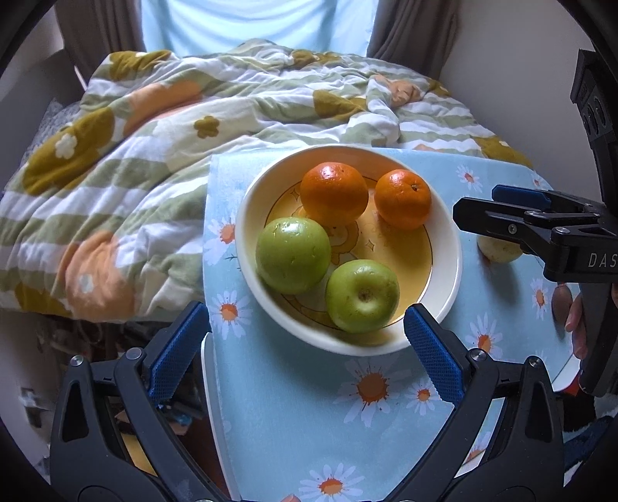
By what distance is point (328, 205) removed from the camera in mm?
184

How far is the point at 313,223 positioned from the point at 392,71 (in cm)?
116.9

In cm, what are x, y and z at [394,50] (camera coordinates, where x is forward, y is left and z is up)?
(100.3, -50.5, 108.8)

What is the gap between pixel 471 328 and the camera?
0.188m

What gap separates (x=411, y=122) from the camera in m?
0.699

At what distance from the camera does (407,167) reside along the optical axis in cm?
23.1

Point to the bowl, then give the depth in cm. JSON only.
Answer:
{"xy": [452, 277], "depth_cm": 17.9}

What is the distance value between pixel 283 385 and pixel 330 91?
83.6 centimetres

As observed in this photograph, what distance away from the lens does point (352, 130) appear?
489 mm

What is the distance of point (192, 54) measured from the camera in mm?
937

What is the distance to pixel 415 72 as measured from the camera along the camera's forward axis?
0.957m

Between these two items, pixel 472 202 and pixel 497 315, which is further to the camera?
pixel 497 315

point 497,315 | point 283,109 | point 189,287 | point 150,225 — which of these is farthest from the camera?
point 283,109

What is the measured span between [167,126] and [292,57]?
654 mm

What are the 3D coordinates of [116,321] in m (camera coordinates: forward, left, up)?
(0.371, 0.417, -0.187)

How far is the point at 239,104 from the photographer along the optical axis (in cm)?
54.3

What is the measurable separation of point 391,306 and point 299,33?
58.01 inches

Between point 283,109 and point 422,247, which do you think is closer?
point 422,247
